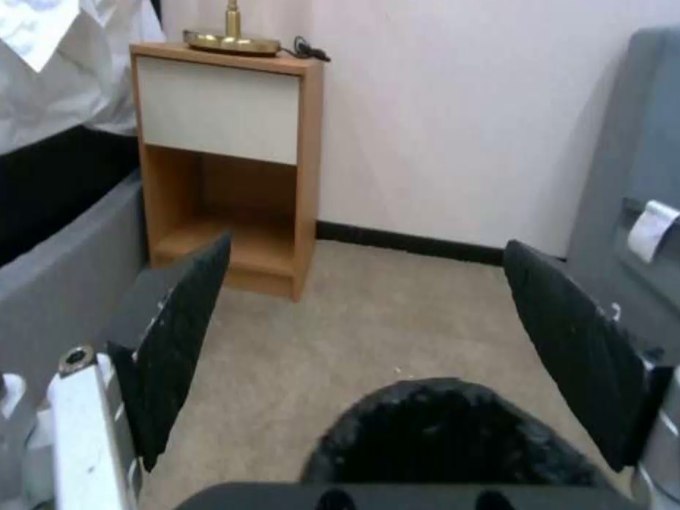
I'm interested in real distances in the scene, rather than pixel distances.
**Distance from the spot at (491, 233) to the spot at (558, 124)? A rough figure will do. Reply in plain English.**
About 303 millimetres apart.

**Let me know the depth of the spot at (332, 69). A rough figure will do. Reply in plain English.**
That's 1066 millimetres.

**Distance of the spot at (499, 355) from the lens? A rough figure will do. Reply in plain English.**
The camera is 859 millimetres from the spot at (499, 355).

